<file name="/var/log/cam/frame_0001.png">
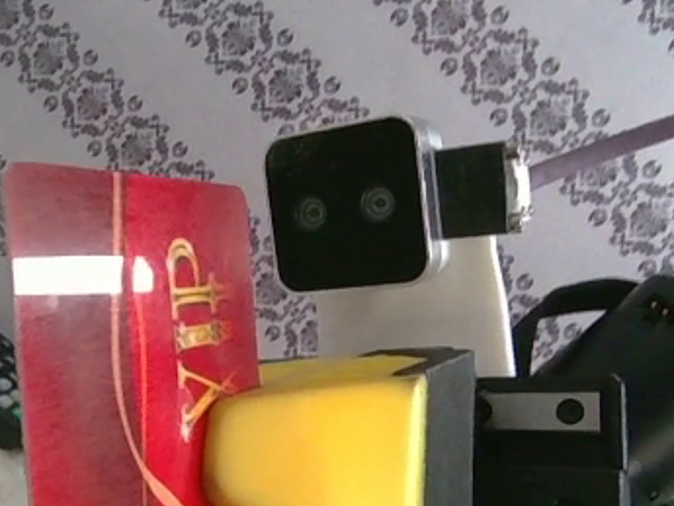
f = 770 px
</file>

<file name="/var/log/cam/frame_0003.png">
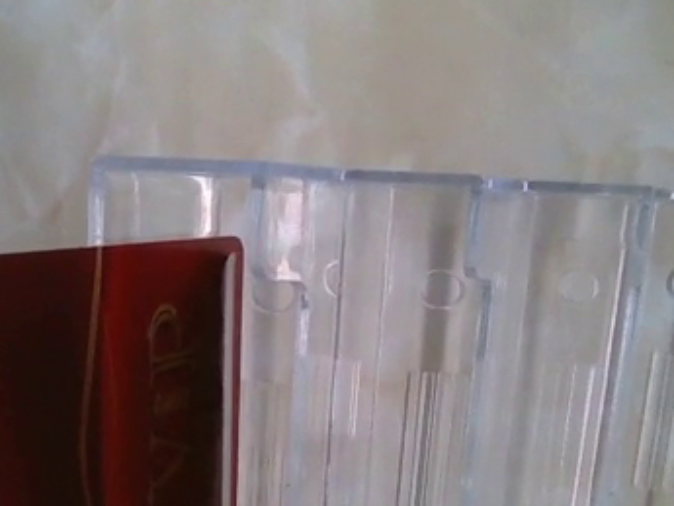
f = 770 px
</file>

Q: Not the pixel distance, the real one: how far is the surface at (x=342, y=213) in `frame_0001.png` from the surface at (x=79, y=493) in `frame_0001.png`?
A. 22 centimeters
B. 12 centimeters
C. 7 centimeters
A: B. 12 centimeters
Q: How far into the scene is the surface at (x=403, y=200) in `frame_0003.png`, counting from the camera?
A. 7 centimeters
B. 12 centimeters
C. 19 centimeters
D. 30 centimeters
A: C. 19 centimeters
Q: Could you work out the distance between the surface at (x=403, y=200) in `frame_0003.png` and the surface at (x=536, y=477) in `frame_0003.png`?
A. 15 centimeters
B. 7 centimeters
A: B. 7 centimeters
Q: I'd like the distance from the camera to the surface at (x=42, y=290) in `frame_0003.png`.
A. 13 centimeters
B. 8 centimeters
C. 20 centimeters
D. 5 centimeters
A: B. 8 centimeters
